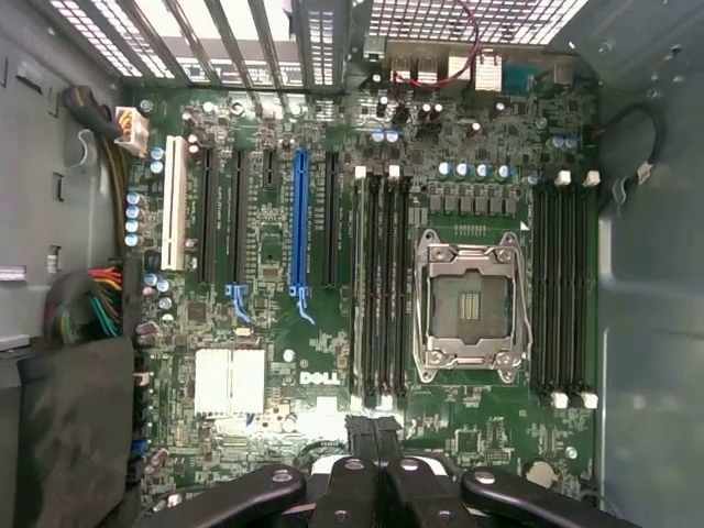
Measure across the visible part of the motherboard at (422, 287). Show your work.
True size: about 30.5 cm
Opposite edges: (144, 286), (595, 288)
Size in the image = sqrt((595 - 144)^2 + (288 - 286)^2) = 451 px
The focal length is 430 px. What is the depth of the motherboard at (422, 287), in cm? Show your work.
Distance from the camera = focal length * true size / size in the image = 430 * 30.5 / 451 = 29.1 cm
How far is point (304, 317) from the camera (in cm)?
27.4
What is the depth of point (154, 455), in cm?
27.8
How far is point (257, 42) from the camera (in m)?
0.235
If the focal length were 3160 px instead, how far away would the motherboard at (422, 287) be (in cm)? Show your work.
Distance from the camera = focal length * true size / size in the image = 3160 * 30.5 / 451 = 213.7 cm
